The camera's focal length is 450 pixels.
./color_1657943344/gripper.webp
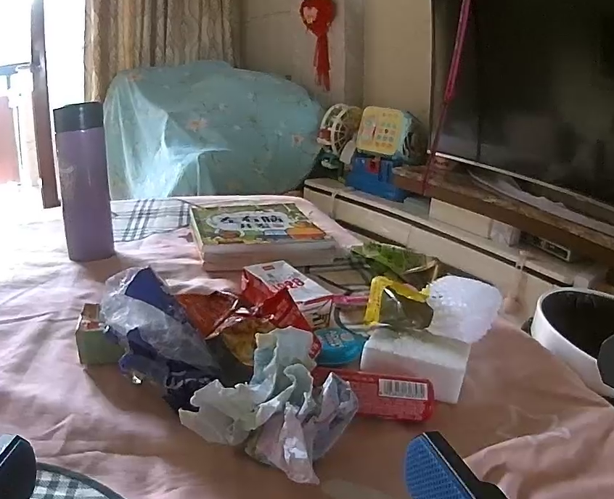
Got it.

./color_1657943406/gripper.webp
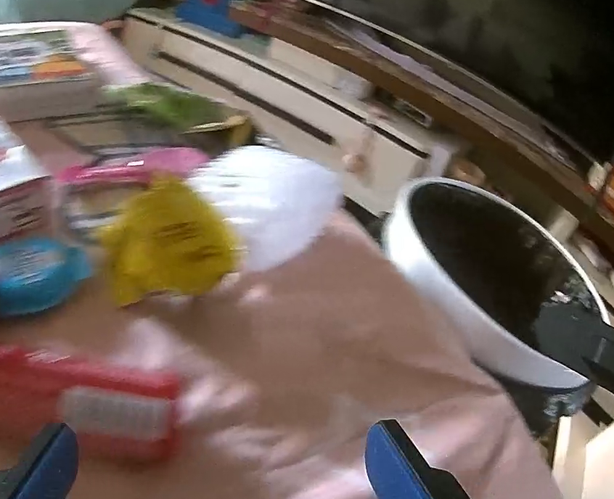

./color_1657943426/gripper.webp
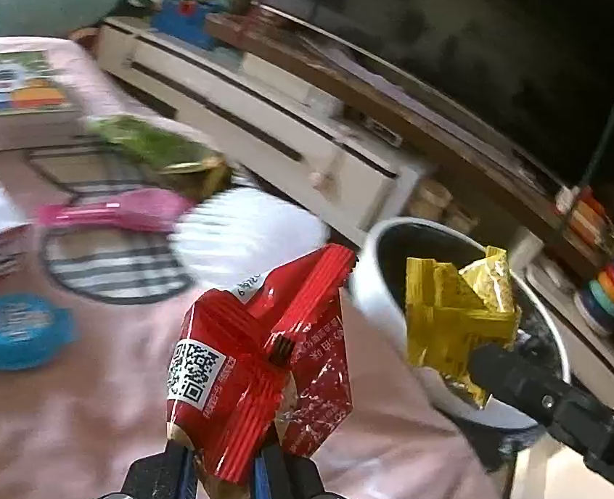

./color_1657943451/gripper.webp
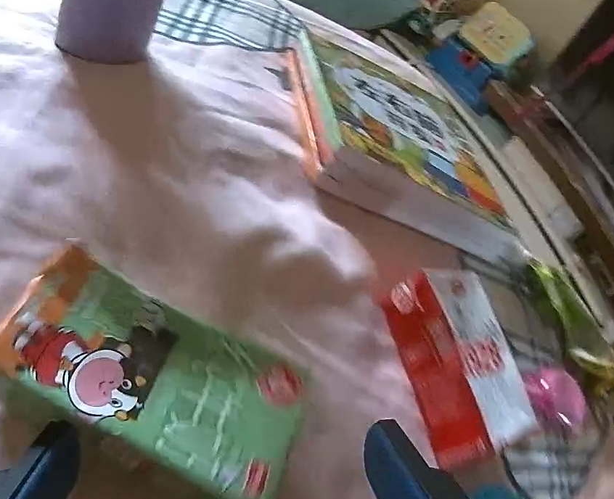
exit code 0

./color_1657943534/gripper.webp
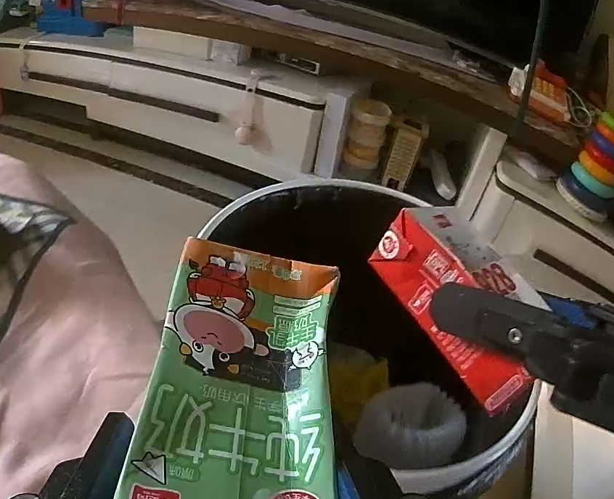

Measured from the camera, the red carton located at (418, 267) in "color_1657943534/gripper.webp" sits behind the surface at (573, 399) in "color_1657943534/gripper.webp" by 8.1 cm.
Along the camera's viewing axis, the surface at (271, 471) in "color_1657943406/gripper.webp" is 15.7 cm out.
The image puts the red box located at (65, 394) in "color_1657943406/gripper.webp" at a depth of 12.4 cm.
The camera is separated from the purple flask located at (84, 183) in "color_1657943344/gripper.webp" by 48.5 cm.
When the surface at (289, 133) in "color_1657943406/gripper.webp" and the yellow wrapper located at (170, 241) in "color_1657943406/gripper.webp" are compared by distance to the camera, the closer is the yellow wrapper located at (170, 241) in "color_1657943406/gripper.webp".
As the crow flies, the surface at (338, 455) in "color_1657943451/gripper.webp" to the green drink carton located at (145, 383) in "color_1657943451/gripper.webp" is 8.6 cm.
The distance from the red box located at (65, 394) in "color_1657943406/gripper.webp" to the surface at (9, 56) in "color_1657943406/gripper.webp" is 35.3 cm.
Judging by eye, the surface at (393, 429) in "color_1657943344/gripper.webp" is 27.7 cm from the camera.
